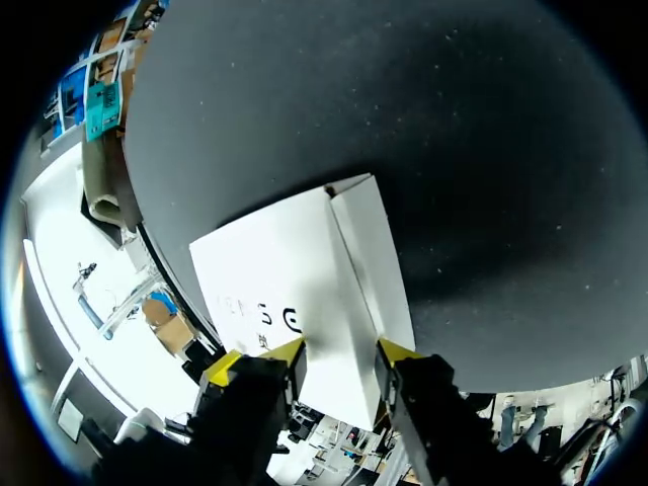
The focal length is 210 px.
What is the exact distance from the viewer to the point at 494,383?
138 millimetres

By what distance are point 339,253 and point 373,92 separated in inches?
3.14

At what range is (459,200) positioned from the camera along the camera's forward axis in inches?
3.46

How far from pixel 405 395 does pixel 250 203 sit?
0.17 metres

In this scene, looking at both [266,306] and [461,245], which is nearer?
[461,245]

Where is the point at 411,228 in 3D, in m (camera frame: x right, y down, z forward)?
(0.040, -0.016, 0.109)

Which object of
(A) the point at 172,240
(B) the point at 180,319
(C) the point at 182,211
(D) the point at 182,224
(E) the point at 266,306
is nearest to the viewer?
(E) the point at 266,306

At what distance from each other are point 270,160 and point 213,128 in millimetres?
79

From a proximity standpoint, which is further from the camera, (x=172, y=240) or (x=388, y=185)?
(x=172, y=240)

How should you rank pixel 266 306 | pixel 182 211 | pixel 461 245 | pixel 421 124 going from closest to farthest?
1. pixel 421 124
2. pixel 461 245
3. pixel 266 306
4. pixel 182 211

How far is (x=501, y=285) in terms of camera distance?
9.6 centimetres

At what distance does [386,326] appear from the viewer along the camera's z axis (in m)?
0.11

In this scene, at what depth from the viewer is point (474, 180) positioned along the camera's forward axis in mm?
79

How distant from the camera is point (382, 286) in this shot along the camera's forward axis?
0.11 meters

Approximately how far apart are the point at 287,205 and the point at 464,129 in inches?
3.53

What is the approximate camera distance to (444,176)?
0.280ft

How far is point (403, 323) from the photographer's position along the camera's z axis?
0.13 meters

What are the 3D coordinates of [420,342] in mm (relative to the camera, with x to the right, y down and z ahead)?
(68, 68, 154)

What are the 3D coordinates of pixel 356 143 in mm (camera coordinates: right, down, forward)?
(10, -59, 97)

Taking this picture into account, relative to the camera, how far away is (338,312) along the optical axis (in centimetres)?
9.5

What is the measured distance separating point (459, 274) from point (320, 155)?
105 millimetres

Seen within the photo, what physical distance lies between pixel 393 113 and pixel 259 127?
0.292ft
